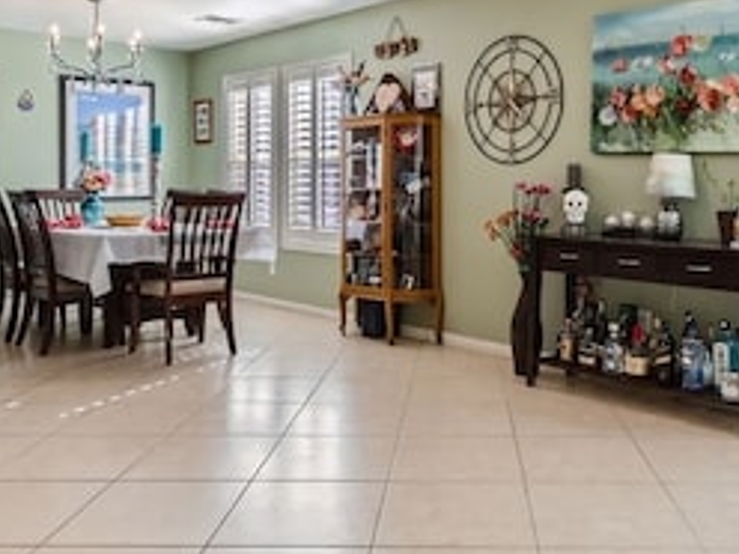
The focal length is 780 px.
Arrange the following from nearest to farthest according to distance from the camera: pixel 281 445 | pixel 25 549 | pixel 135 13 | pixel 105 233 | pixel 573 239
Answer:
pixel 25 549 → pixel 281 445 → pixel 573 239 → pixel 105 233 → pixel 135 13

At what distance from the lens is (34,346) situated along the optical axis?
221 inches

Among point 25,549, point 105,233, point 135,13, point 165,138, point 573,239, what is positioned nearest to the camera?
point 25,549

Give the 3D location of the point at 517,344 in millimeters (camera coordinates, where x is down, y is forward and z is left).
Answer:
(376, 4580, -894)

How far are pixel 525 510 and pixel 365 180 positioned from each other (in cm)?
346

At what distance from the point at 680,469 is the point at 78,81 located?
21.7 feet

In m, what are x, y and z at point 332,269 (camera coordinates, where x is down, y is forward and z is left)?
(-0.10, 6.57, 0.27)

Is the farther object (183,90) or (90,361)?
(183,90)

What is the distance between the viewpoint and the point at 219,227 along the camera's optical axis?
207 inches

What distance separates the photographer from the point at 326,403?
414cm

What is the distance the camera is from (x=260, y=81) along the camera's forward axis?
23.6ft

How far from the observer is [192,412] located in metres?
4.05

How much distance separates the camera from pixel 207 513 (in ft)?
9.33

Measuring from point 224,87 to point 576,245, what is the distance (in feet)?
15.3

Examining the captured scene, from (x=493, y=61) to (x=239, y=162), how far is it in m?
3.26

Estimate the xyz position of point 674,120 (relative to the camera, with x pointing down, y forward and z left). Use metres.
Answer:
(-0.85, 3.95, -1.66)

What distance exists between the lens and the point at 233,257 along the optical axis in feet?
17.6

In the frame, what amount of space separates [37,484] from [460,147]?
3.31 metres

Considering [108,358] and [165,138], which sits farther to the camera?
[165,138]

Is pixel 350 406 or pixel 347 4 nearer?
pixel 350 406

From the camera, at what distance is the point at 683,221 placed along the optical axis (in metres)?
4.01

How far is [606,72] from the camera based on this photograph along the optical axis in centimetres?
429

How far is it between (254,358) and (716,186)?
9.90ft
